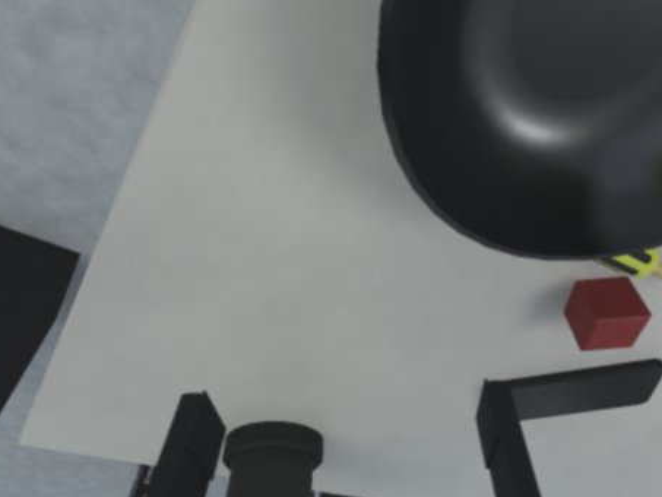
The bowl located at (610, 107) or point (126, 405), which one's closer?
The bowl located at (610, 107)
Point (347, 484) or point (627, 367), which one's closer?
Point (627, 367)
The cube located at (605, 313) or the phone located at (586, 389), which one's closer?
The cube
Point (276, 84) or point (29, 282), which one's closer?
Point (276, 84)
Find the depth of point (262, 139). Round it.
Roughly 19 centimetres
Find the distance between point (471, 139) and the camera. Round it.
Roughly 16 centimetres
